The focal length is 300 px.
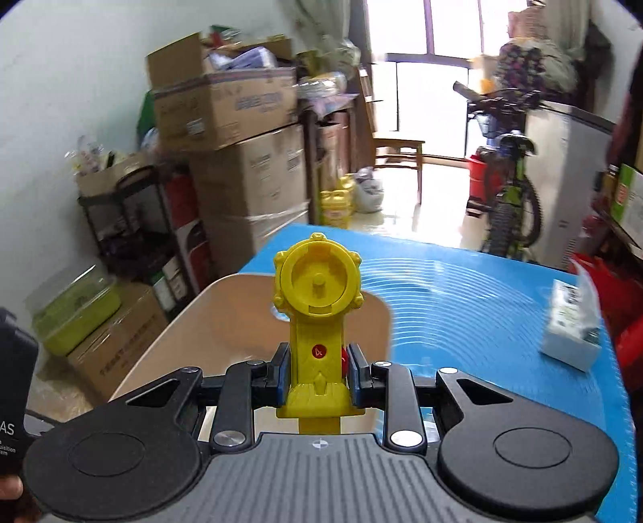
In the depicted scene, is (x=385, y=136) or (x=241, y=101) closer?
(x=241, y=101)

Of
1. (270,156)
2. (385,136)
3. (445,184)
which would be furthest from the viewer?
(445,184)

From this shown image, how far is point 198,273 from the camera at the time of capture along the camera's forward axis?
1.19 meters

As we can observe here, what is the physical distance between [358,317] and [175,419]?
0.26 metres

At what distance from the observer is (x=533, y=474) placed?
38 millimetres

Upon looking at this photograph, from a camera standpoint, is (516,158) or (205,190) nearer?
(516,158)

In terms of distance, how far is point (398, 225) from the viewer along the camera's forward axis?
66.43 inches

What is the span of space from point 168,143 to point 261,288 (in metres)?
0.80

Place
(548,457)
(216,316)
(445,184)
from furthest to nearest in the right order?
(445,184)
(216,316)
(548,457)

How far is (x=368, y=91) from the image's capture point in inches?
68.10

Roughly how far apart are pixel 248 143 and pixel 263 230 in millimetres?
325

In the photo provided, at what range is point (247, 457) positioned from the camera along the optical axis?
5.1 centimetres

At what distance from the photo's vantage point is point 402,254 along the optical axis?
562 mm

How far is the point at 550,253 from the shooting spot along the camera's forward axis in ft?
3.91

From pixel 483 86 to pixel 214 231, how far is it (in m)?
2.20

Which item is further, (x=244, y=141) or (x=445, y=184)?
(x=445, y=184)

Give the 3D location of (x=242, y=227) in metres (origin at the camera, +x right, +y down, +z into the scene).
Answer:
(-0.277, -0.195, 1.016)

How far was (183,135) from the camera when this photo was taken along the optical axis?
77.3 centimetres

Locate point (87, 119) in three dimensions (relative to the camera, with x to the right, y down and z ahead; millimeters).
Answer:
(-960, -673, 807)

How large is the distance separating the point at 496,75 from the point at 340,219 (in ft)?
4.96

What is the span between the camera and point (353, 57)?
140.3 cm

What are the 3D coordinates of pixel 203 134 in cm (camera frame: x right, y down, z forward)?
(-34.4, -43.3, 75.0)

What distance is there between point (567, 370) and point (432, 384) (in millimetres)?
393
